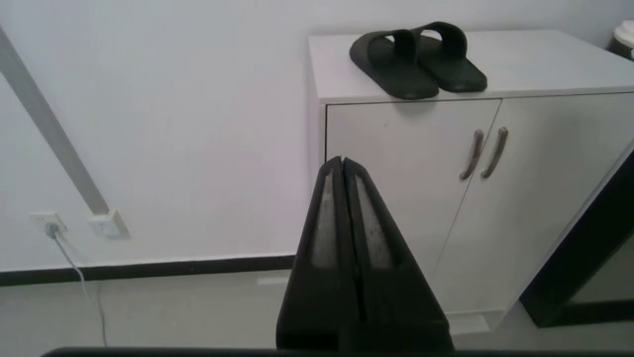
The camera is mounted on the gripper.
**Can you tell me whether the spot at [62, 335] or the spot at [90, 159] is closer to the camera? Answer in a sentence.**
That would be the spot at [90, 159].

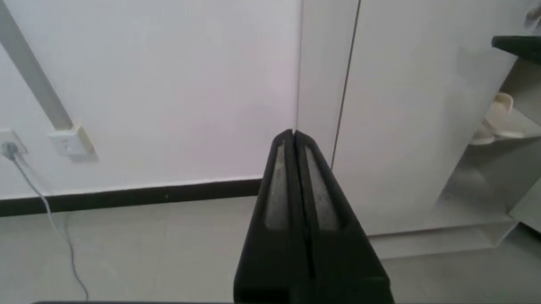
**Can you tell me whether the spot at [208, 2] or the spot at [382, 57] is closer to the camera? Answer in a sentence.**
That would be the spot at [382, 57].

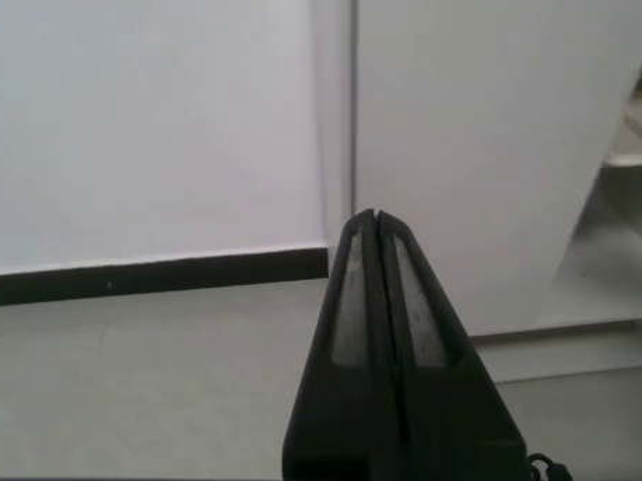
**Can you tell me whether the spot at [487, 165] or the spot at [221, 162] is closer to the camera? Answer in a sentence.**
That would be the spot at [487, 165].

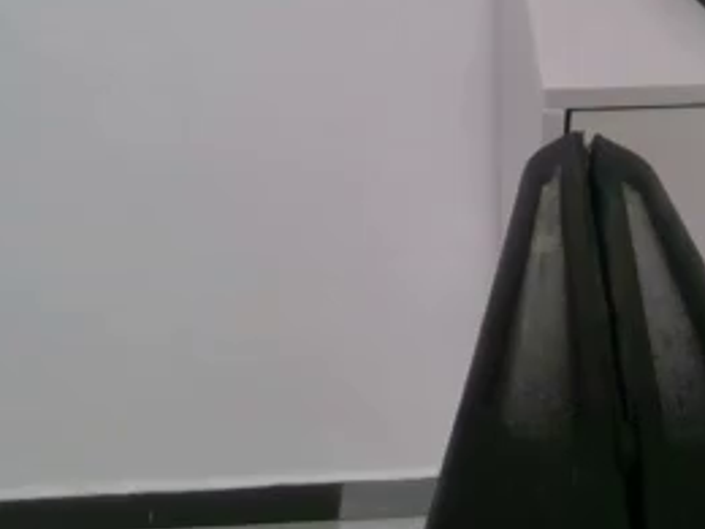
**Can you tell me whether the spot at [307, 6] or the spot at [229, 269] is closer to the camera? Answer in a sentence.**
That would be the spot at [307, 6].

